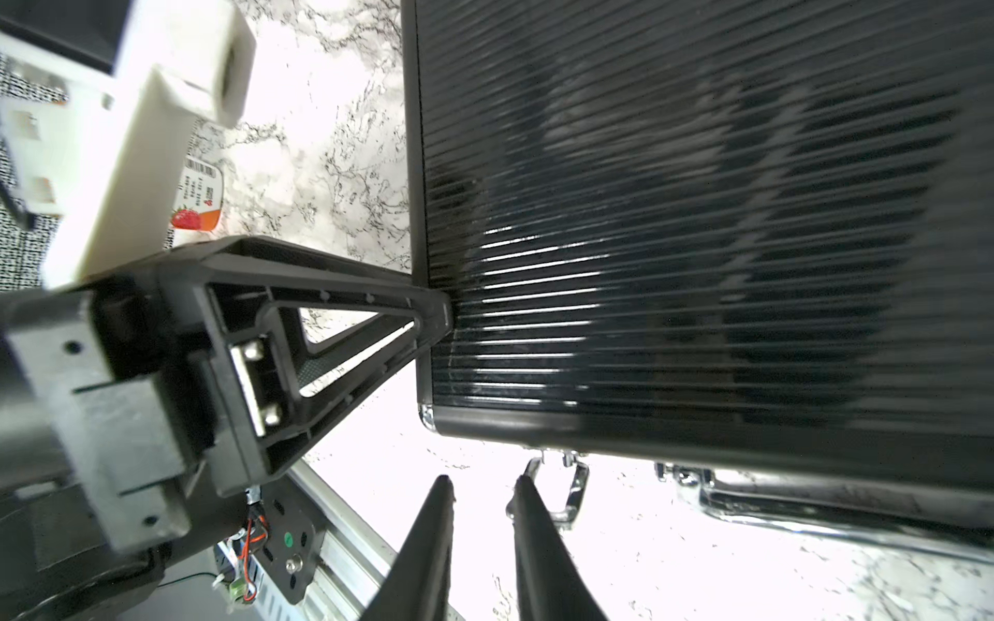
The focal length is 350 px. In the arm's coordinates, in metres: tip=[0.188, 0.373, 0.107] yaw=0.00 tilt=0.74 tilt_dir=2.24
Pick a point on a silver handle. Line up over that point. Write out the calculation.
Silver handle: at (834, 511)
Where the gripper would land: (539, 462)
Gap right in the image ≈ 0.093 m
Gap up in the image ≈ -0.015 m
Image right, in the arm's axes = (cos(yaw), sin(yaw)) = (cos(0.00), sin(0.00)) = (1.000, 0.000)
Image up, in the arm's axes = (-sin(yaw), cos(yaw)) = (0.000, 1.000)
Move = gap right * image right + gap up * image up = 0.093 * (1.000, 0.000) + (-0.015) * (0.000, 1.000) = (0.093, -0.015) m
New position = tip + move = (0.188, 0.373) + (0.093, -0.015) = (0.281, 0.358) m
Length of the move = sqrt(0.093^2 + (-0.015)^2) = 0.094 m
Already lined up (within 0.02 m)? 0.094 >= 0.02, so no
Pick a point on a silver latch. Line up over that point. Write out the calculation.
Silver latch: at (565, 484)
Where the gripper would land: (539, 462)
Gap right in the image ≈ -0.008 m, after correcting for the viewing angle (in raw pixels, the point is right of the landing spot)
Gap up in the image ≈ -0.026 m
Image right, in the arm's axes = (cos(yaw), sin(yaw)) = (cos(0.00), sin(0.00)) = (1.000, 0.000)
Image up, in the arm's axes = (-sin(yaw), cos(yaw)) = (0.000, 1.000)
Move = gap right * image right + gap up * image up = -0.008 * (1.000, 0.000) + (-0.026) * (0.000, 1.000) = (-0.008, -0.026) m
New position = tip + move = (0.188, 0.373) + (-0.008, -0.026) = (0.180, 0.347) m
Length of the move = sqrt((-0.008)^2 + (-0.026)^2) = 0.027 m
Already lined up (within 0.02 m)? 0.027 >= 0.02, so no
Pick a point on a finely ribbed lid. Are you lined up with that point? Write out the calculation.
Finely ribbed lid: at (699, 215)
Where the gripper would land: (539, 462)
Gap right in the image ≈ 0.053 m
Gap up in the image ≈ 0.078 m
Image right, in the arm's axes = (cos(yaw), sin(yaw)) = (cos(0.00), sin(0.00)) = (1.000, 0.000)
Image up, in the arm's axes = (-sin(yaw), cos(yaw)) = (0.000, 1.000)
Move = gap right * image right + gap up * image up = 0.053 * (1.000, 0.000) + 0.078 * (0.000, 1.000) = (0.053, 0.078) m
New position = tip + move = (0.188, 0.373) + (0.053, 0.078) = (0.241, 0.451) m
Length of the move = sqrt(0.053^2 + 0.078^2) = 0.094 m
Lined up (within 0.02 m)? 0.094 >= 0.02, so no
